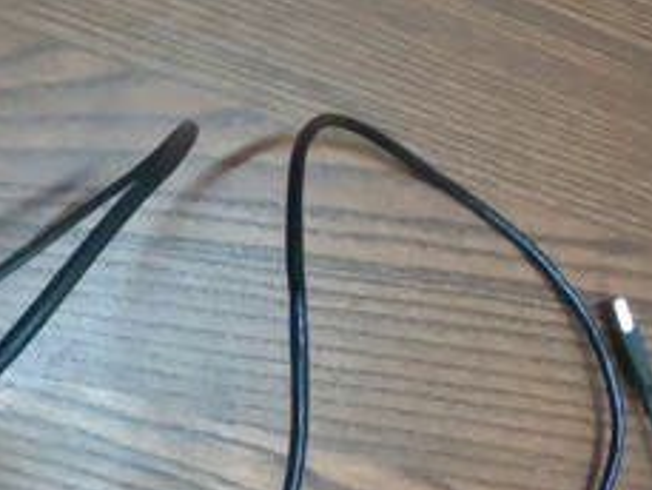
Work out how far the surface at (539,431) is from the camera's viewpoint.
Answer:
Approx. 39.4 centimetres
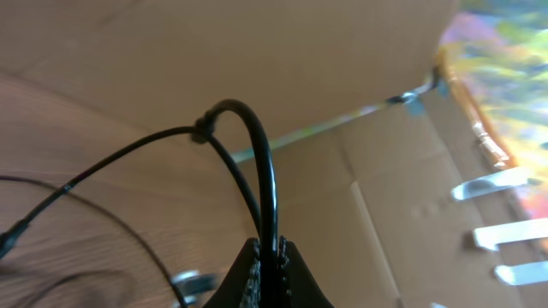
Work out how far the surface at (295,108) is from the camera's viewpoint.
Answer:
Approx. 81.9 centimetres
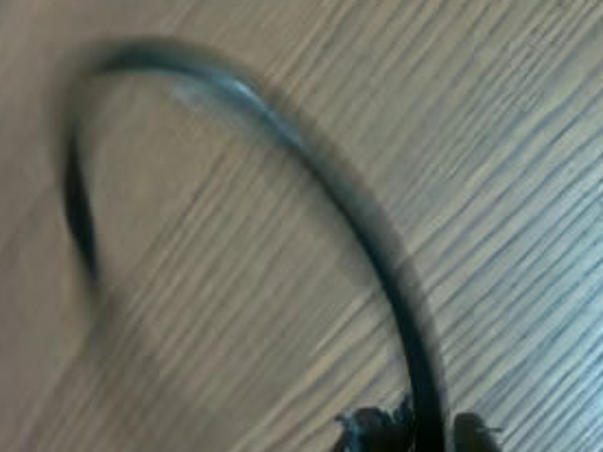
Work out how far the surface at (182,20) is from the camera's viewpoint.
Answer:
Approx. 42.3 centimetres
